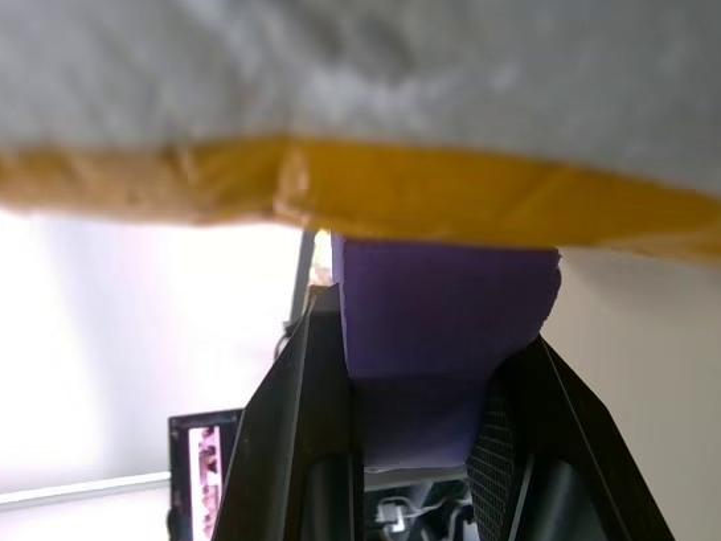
In this image, the depth of pixel x=394, y=39 is roughly 5 cm.
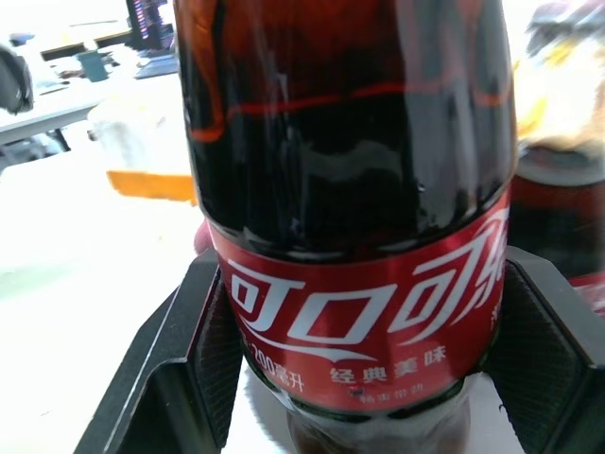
In this image, the depth of pixel x=195, y=388 is roughly 6 cm.
